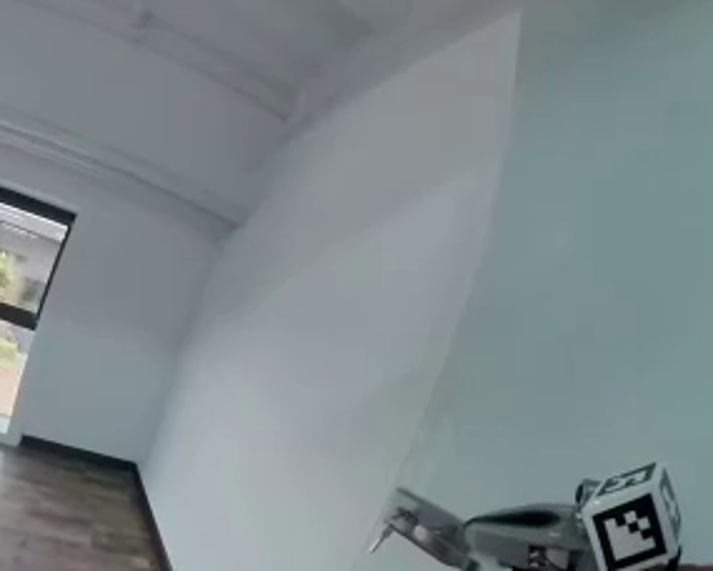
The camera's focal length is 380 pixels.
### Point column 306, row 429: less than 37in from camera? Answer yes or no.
No

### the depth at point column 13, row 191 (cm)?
Roughly 203.0cm

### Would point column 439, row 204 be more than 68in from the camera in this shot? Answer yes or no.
No

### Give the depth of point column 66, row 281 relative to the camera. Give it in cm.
Roughly 212.3cm

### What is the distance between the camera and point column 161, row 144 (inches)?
Roughly 100.1in

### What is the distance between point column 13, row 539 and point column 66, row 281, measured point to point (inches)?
Roughly 69.0in

